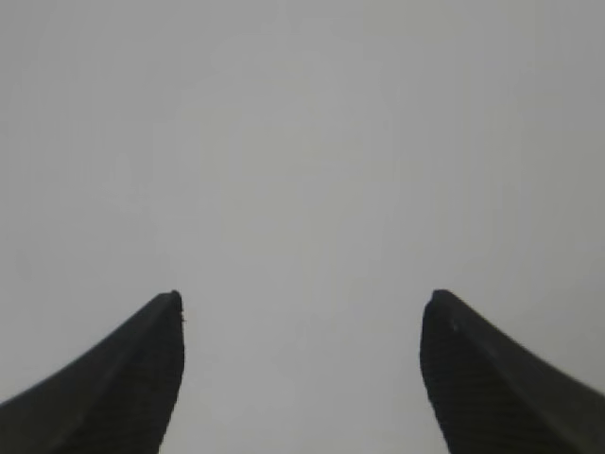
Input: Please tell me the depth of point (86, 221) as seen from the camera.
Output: 445mm.
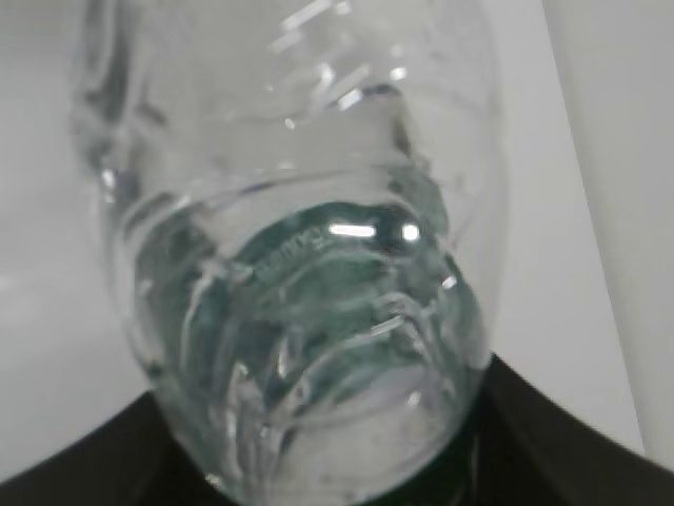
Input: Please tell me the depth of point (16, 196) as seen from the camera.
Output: 210mm.
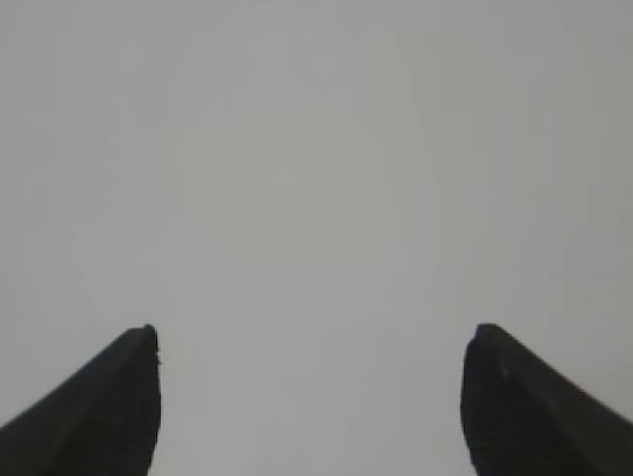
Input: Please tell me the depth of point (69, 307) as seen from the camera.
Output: 583mm.
